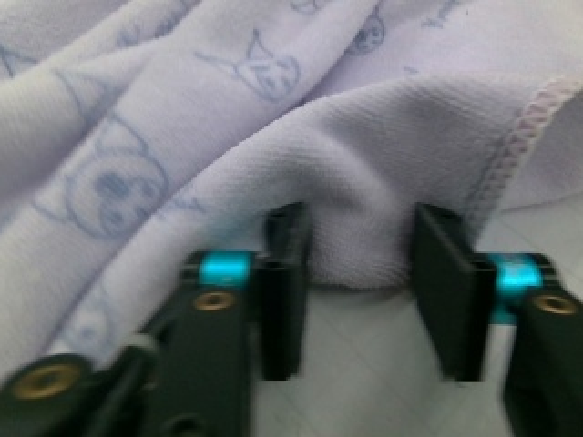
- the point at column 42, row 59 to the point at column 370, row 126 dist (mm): 106
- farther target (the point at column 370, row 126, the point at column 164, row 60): point at column 164, row 60
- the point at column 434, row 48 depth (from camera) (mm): 145
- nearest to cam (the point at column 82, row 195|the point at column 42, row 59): point at column 82, row 195
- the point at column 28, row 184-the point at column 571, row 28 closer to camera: point at column 28, row 184
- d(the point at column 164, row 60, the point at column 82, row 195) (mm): 42
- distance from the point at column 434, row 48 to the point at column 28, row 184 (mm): 139
